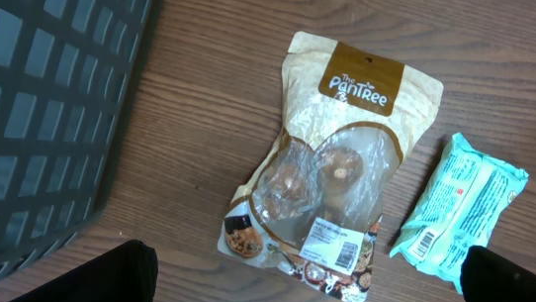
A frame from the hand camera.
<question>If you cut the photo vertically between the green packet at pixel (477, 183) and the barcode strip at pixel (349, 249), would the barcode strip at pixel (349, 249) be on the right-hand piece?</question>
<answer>no</answer>
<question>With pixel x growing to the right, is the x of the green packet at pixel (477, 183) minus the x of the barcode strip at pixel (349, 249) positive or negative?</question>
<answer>positive</answer>
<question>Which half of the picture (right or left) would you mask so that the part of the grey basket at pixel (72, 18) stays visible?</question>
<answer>right</answer>
